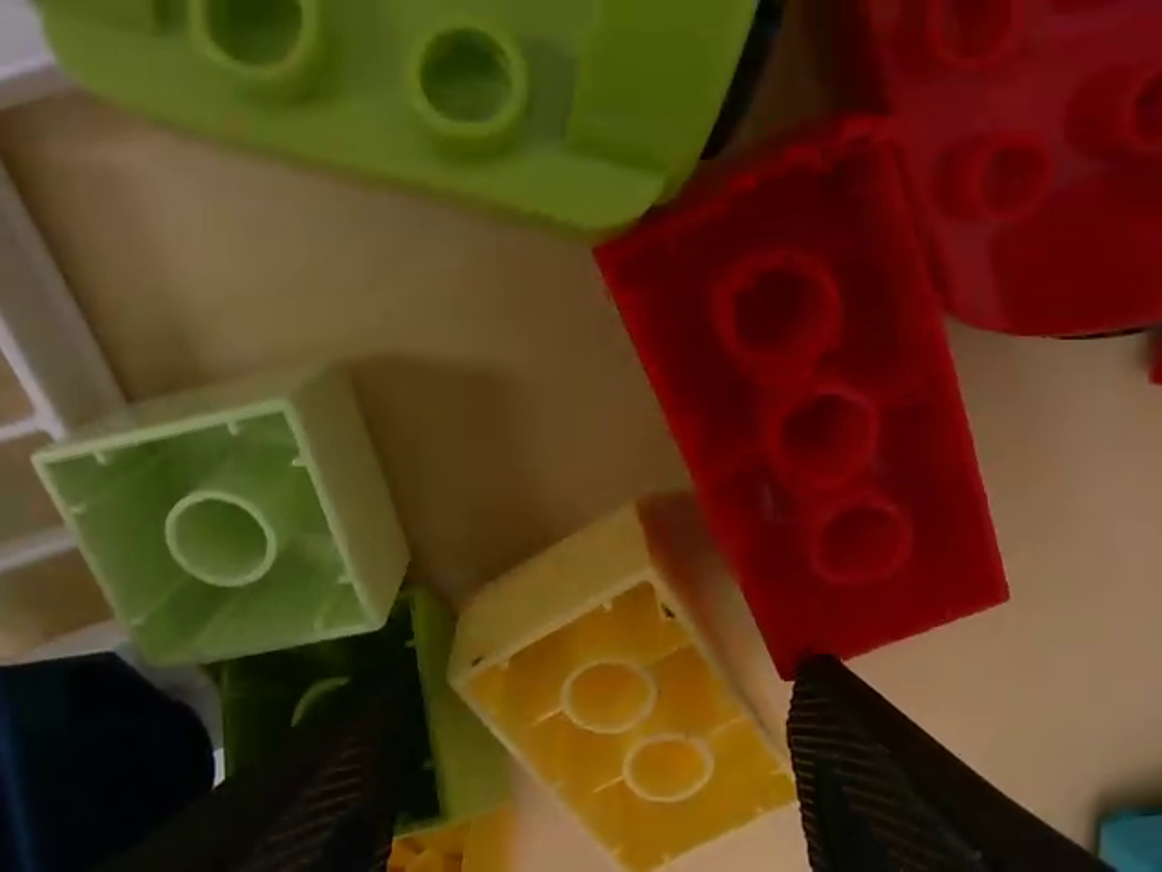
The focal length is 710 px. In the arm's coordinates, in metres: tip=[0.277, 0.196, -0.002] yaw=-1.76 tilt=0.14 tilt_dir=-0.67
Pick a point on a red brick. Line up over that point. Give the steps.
Red brick: at (837, 400)
Spot straight below the gripper: (597, 671)
Error right in the image ≈ 0.030 m
Error up in the image ≈ 0.039 m
Image right, in the arm's axes = (cos(yaw), sin(yaw)) = (cos(-1.76), sin(-1.76)) = (-0.188, -0.982)
Image up, in the arm's axes = (-sin(yaw), cos(yaw)) = (0.982, -0.188)
Move = error right × image right + error up × image up = 0.030 × (-0.188, -0.982) + 0.039 × (0.982, -0.188) = (0.033, -0.037) m
New position = tip + move = (0.277, 0.196) + (0.033, -0.037) = (0.310, 0.159) m
Length of the move = √(0.033² + (-0.037)²) = 0.050 m
Lined up before the move (within 0.02 m)? 0.050 ≥ 0.02, so no
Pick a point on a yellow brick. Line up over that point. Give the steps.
Yellow brick: at (636, 727)
Spot straight below the gripper: (597, 671)
Error right in the image ≈ 0.005 m
Error up in the image ≈ -0.009 m
Image right, in the arm's axes = (cos(yaw), sin(yaw)) = (cos(-1.76), sin(-1.76)) = (-0.188, -0.982)
Image up, in the arm's axes = (-sin(yaw), cos(yaw)) = (0.982, -0.188)
Move = error right × image right + error up × image up = 0.005 × (-0.188, -0.982) + (-0.009) × (0.982, -0.188) = (-0.010, -0.003) m
New position = tip + move = (0.277, 0.196) + (-0.010, -0.003) = (0.267, 0.193) m
Length of the move = √((-0.010)² + (-0.003)²) = 0.010 m
Lined up before the move (within 0.02 m)? 0.010 < 0.02, so yes
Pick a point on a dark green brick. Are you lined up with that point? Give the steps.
Dark green brick: at (463, 745)
Spot straight below the gripper: (597, 671)
Error right in the image ≈ -0.021 m
Error up in the image ≈ -0.016 m
Image right, in the arm's axes = (cos(yaw), sin(yaw)) = (cos(-1.76), sin(-1.76)) = (-0.188, -0.982)
Image up, in the arm's axes = (-sin(yaw), cos(yaw)) = (0.982, -0.188)
Move = error right × image right + error up × image up = -0.021 × (-0.188, -0.982) + (-0.016) × (0.982, -0.188) = (-0.012, 0.024) m
New position = tip + move = (0.277, 0.196) + (-0.012, 0.024) = (0.265, 0.220) m
Length of the move = √((-0.012)² + 0.024²) = 0.027 m
Lined up (within 0.02 m)? 0.027 ≥ 0.02, so no
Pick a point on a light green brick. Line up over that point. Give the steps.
Light green brick: at (229, 518)
Spot straight below the gripper: (597, 671)
Error right in the image ≈ -0.050 m
Error up in the image ≈ 0.023 m
Image right, in the arm's axes = (cos(yaw), sin(yaw)) = (cos(-1.76), sin(-1.76)) = (-0.188, -0.982)
Image up, in the arm's axes = (-sin(yaw), cos(yaw)) = (0.982, -0.188)
Move = error right × image right + error up × image up = -0.050 × (-0.188, -0.982) + 0.023 × (0.982, -0.188) = (0.032, 0.045) m
New position = tip + move = (0.277, 0.196) + (0.032, 0.045) = (0.309, 0.241) m
Length of the move = √(0.032² + 0.045²) = 0.055 m
Lined up before the move (within 0.02 m)? 0.055 ≥ 0.02, so no
